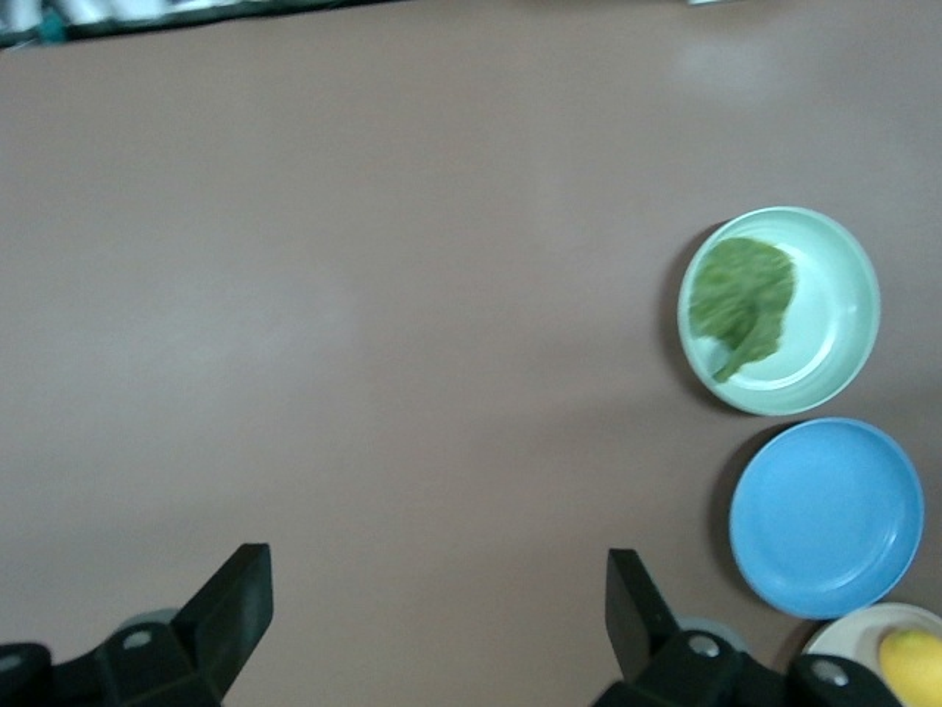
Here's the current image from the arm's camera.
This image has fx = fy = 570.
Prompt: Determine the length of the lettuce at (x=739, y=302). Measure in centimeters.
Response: 14.0

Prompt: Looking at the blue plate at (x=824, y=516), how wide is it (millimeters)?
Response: 206

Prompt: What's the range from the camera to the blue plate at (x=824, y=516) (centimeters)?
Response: 57.1

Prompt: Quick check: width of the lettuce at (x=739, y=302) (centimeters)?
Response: 9.5

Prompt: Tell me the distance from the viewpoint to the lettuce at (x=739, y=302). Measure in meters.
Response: 0.546

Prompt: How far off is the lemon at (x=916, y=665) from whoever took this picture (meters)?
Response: 0.545

